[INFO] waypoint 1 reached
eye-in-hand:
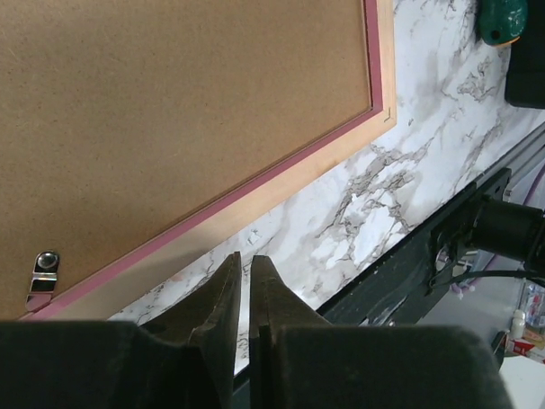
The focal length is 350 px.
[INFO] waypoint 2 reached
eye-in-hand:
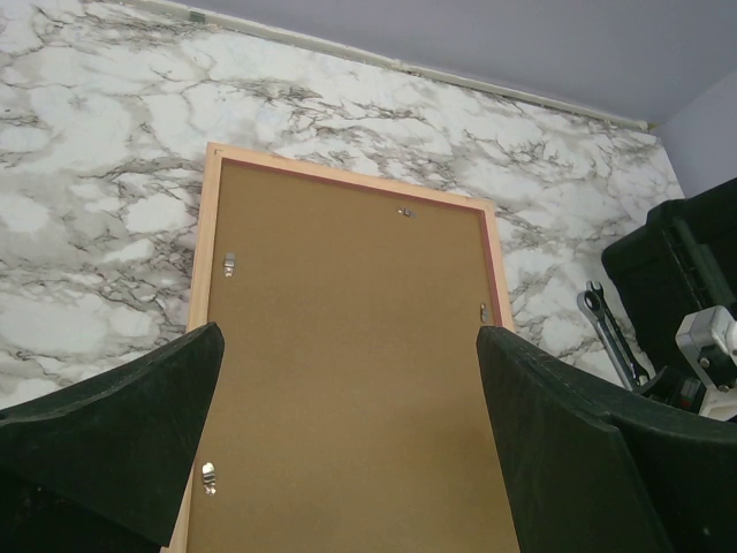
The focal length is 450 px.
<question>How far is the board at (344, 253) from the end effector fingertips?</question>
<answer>12.3 inches</answer>
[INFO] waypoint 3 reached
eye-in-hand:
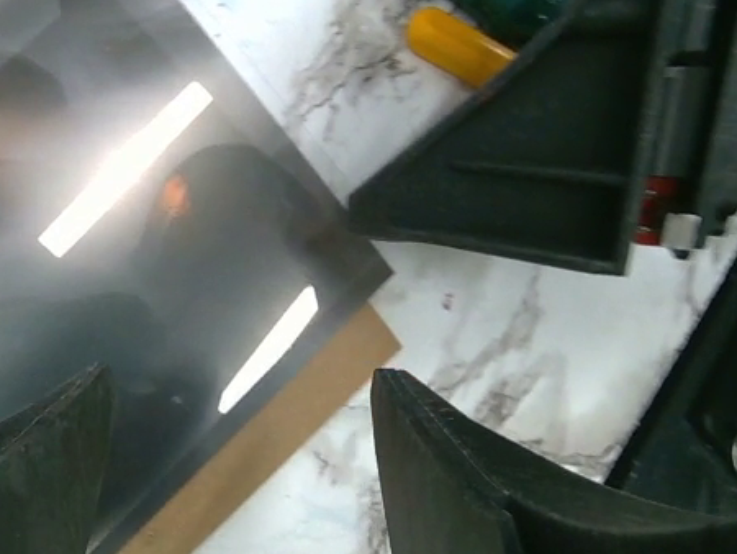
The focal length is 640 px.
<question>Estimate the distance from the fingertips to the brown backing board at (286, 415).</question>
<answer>3.1 inches</answer>
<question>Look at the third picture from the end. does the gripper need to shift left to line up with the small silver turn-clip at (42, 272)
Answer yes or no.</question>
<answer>yes</answer>
